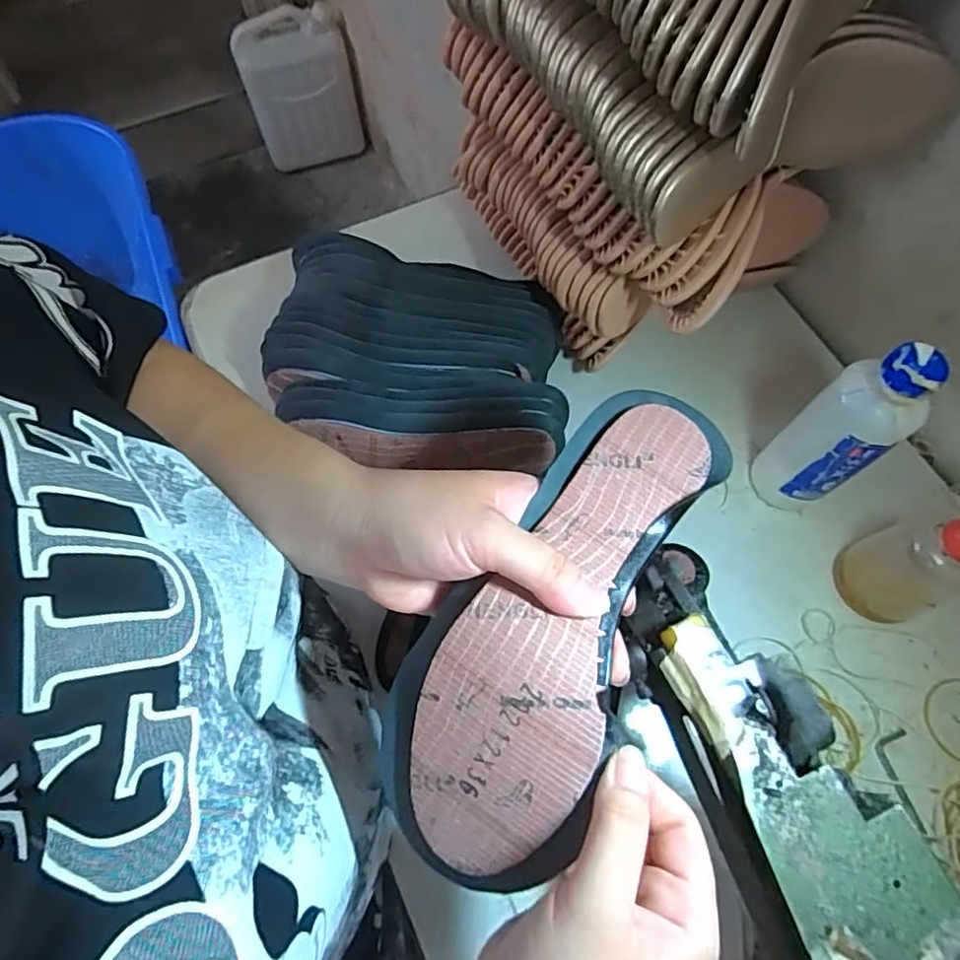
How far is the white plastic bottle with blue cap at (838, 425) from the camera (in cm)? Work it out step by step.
Endpoints: (754, 490), (945, 356)
Actual size ≈ 16.4 cm
Size in pixels = √((945 - 754)² + (490 - 356)²) = 233 px
Focal length ≈ 620 px
Distance from the camera = focal length × actual size / size in pixels = 620 × 16.4 / 233 = 43.6 cm
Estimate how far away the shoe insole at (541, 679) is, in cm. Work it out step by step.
Endpoints: (644, 389), (449, 881)
Actual size ≈ 23.9 cm
Size in pixels = √((644 - 449)² + (881 - 389)²) = 529 px
Distance from the camera = focal length × actual size / size in pixels = 620 × 23.9 / 529 = 28.0 cm
